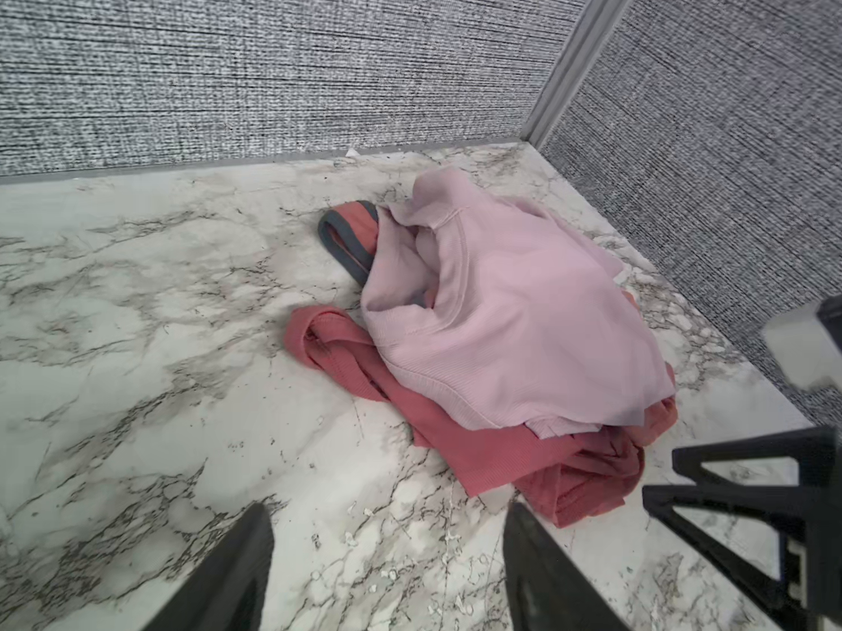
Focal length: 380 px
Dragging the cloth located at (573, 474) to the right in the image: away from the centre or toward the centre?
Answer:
Away from the centre.
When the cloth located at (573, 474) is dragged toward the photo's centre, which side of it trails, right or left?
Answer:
Right.
